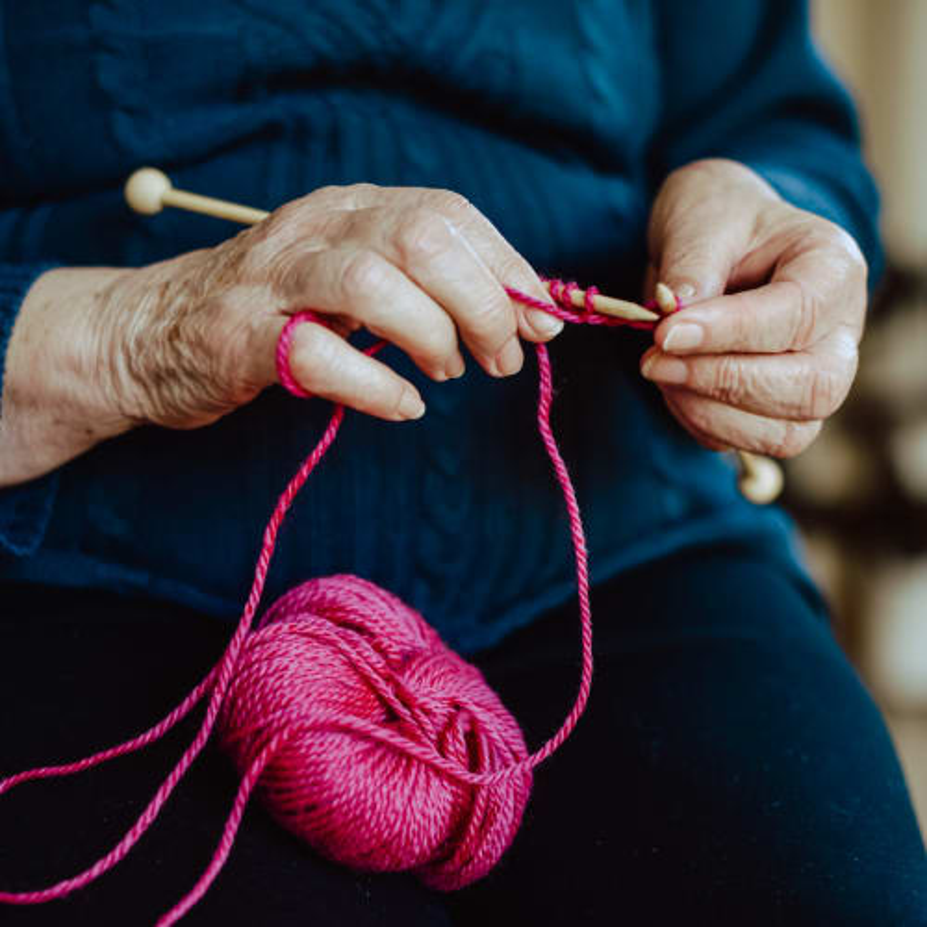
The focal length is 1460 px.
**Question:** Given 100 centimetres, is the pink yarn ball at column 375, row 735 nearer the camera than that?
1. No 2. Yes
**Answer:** 2.

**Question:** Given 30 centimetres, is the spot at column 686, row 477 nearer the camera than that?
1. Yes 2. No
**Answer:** 2.

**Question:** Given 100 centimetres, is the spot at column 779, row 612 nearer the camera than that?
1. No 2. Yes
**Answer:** 2.

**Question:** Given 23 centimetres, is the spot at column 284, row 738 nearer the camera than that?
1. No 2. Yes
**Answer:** 1.

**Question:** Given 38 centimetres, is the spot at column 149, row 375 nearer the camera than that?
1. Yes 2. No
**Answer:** 2.

